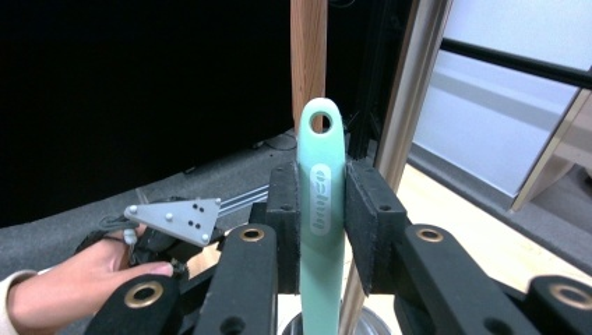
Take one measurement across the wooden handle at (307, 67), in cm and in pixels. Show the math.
Actual size ≈ 1.9 cm
Edge pixels: (292, 67), (326, 67)
Apparent size = 326 - 292 = 34 px
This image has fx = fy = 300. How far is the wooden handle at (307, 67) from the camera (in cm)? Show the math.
Distance = focal length × actual size / apparent size = 300 × 1.9 / 34 = 16.8 cm
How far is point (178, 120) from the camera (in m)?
1.292
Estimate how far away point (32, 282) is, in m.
0.257
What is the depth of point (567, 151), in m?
1.164
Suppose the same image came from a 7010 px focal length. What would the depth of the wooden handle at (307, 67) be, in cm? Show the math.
Distance = focal length × actual size / apparent size = 7010 × 1.9 / 34 = 391.7 cm
